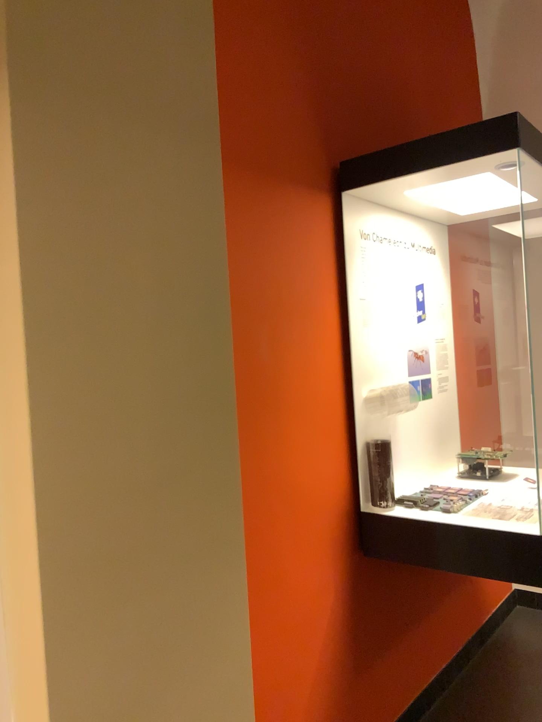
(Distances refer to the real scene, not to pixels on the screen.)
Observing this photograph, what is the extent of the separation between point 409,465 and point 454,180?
1.08m

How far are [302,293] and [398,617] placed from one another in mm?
1301

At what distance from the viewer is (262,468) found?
67.4 inches

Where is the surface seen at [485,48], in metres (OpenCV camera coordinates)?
(1.15, -1.63, 3.23)

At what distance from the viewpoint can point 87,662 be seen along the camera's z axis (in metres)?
1.10

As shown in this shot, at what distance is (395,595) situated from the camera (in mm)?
2268

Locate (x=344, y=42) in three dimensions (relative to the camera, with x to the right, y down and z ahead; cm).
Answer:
(27, -111, 217)

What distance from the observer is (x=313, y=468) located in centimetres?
189

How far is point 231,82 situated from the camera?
1.66 metres

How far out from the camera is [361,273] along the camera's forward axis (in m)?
2.14

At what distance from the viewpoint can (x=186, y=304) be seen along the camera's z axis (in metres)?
1.32

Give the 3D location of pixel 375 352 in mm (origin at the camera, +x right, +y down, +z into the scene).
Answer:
(382, -2, 2188)

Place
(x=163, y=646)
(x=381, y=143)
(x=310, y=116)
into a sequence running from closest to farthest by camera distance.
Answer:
(x=163, y=646) → (x=310, y=116) → (x=381, y=143)

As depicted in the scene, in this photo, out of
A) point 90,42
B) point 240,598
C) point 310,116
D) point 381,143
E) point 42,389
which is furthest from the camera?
point 381,143

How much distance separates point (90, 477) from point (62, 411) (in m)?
0.14

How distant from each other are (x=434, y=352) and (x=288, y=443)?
1.06 m

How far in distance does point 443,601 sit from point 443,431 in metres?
0.74

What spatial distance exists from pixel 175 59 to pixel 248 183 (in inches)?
17.5

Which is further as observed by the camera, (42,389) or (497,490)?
(497,490)

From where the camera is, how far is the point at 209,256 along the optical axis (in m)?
1.39

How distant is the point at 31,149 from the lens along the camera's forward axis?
3.45ft

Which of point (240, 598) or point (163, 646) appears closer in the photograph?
point (163, 646)

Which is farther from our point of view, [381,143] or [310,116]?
[381,143]
